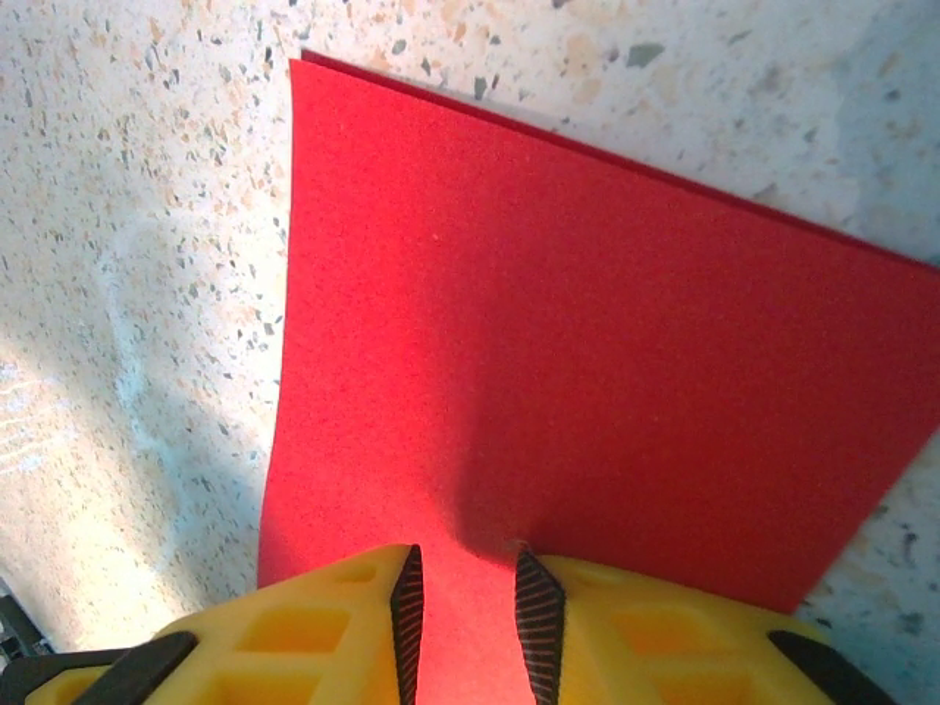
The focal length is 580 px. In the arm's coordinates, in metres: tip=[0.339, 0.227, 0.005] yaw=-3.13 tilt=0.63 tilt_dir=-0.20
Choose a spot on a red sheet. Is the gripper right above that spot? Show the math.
Red sheet: at (573, 351)
Where the gripper would land: (491, 561)
Offset right in the image ~ 0.013 m
Offset up in the image ~ 0.040 m
Image right, in the arm's axes = (cos(yaw), sin(yaw)) = (cos(-3.13), sin(-3.13)) = (-1.000, -0.012)
Image up, in the arm's axes = (-sin(yaw), cos(yaw)) = (0.012, -1.000)
Move = offset right * image right + offset up * image up = 0.013 * (-1.000, -0.012) + 0.040 * (0.012, -1.000) = (-0.013, -0.040) m
New position = tip + move = (0.339, 0.227) + (-0.013, -0.040) = (0.326, 0.187) m
Distance to move = sqrt((-0.013)**2 + (-0.040)**2) = 0.042 m
Lined up (within 0.02 m)? 0.042 >= 0.02, so no
